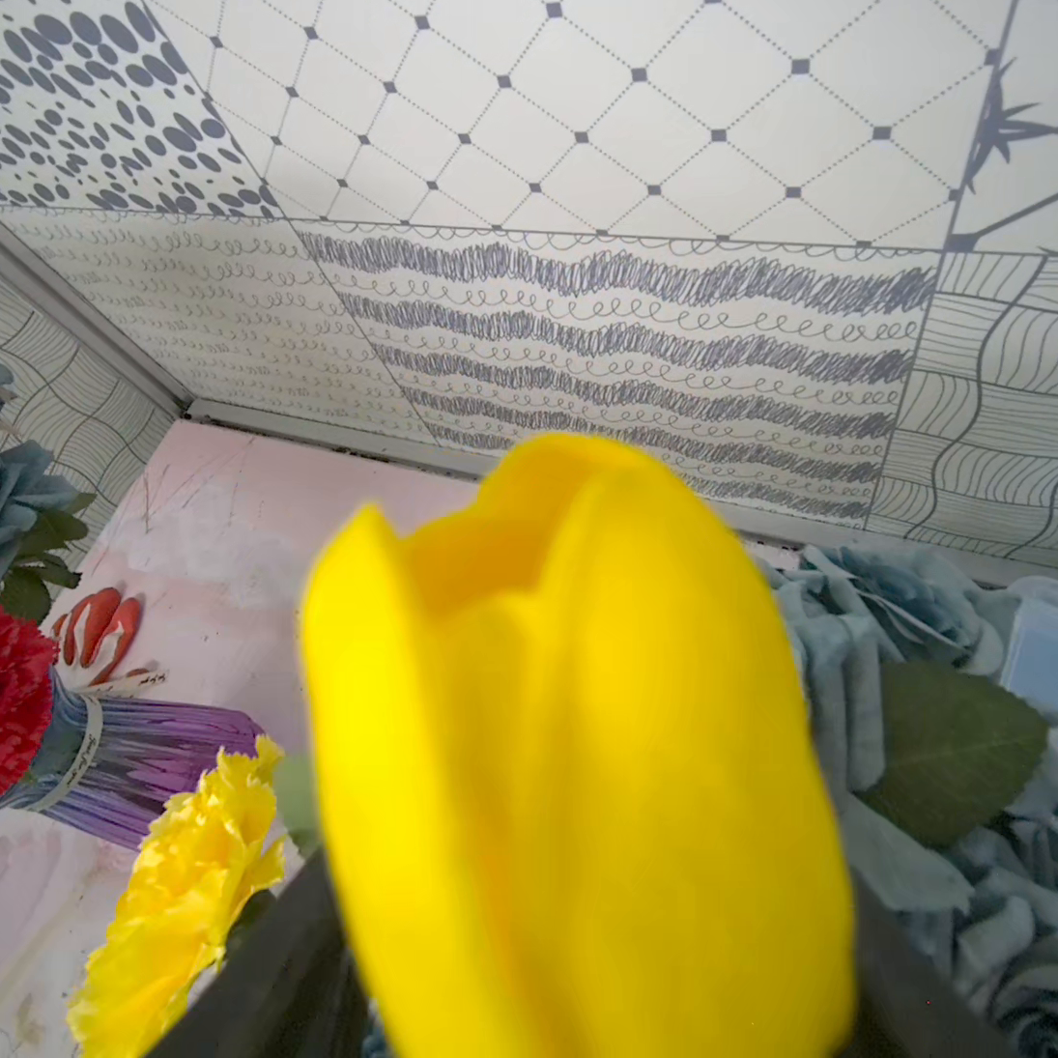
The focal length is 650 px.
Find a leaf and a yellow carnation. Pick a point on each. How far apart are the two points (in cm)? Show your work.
Leaf: pixel (966, 737), depth ≈ 14.0 cm
Yellow carnation: pixel (213, 862), depth ≈ 16.1 cm
Difference across the image ≈ 17.8 cm
Depth difference = 16.1 − 14.0 = 2.1 cm
Distance = √(difference across the image² + depth difference²) = √(17.8² + 2.1²) = 17.9 cm
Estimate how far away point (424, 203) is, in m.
0.399
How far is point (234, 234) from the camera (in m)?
0.497
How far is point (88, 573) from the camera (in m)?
0.695
